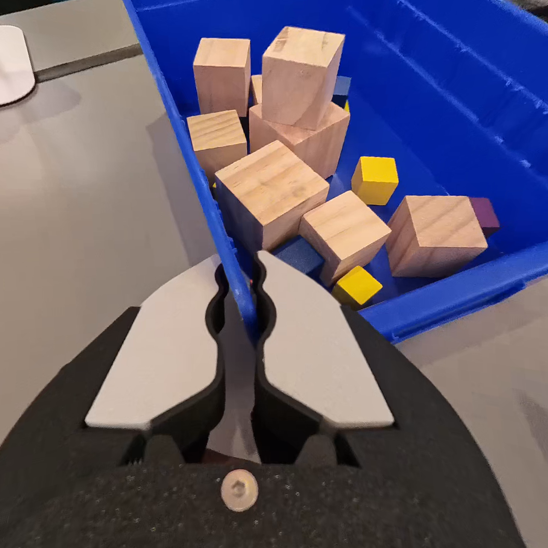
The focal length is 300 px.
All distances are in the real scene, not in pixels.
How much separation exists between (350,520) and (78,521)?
0.041 metres

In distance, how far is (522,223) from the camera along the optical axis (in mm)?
215

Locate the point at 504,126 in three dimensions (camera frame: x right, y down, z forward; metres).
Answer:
(0.145, -0.093, 0.211)

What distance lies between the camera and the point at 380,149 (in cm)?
27.5

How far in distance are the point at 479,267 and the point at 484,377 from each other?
0.074 m

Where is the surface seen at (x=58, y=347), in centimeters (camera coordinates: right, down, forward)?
(-13.8, 4.7, 17.9)

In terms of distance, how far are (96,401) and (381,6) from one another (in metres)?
0.341

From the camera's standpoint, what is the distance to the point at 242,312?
0.108 meters

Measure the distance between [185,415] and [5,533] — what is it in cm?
3.2

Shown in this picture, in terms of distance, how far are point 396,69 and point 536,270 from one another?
201 millimetres

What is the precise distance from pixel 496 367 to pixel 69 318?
270 millimetres

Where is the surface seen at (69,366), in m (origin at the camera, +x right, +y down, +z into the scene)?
(-0.051, 0.023, 0.069)

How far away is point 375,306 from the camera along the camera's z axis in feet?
0.490

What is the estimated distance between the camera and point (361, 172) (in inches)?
9.02

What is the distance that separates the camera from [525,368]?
0.646ft

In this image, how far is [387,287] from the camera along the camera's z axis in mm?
213

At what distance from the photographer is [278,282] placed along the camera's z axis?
0.350 ft

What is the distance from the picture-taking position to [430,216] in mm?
196
